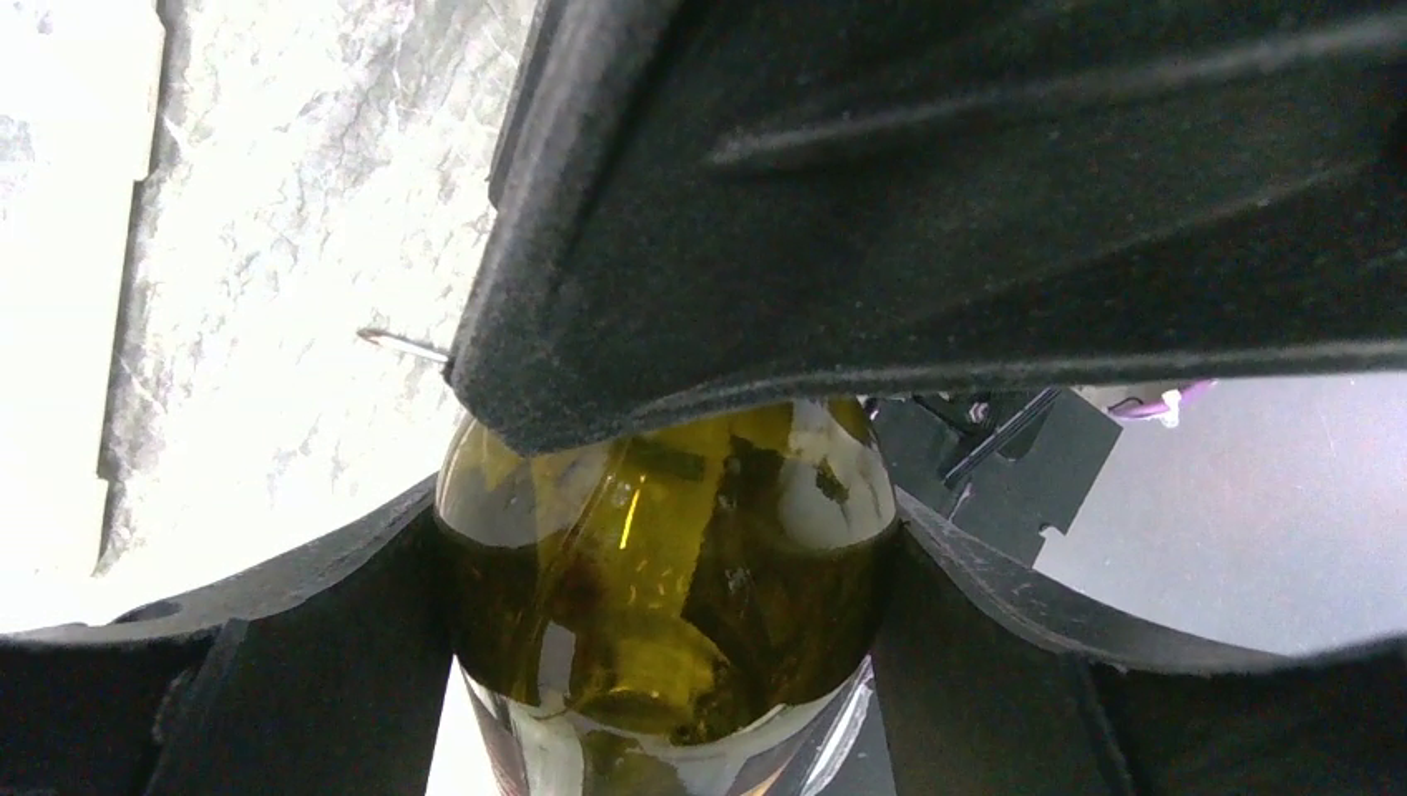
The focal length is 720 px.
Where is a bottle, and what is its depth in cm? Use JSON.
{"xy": [666, 556], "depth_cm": 9.1}
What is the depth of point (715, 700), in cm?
9.3
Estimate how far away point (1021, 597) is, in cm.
8.3
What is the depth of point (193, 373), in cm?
30.8
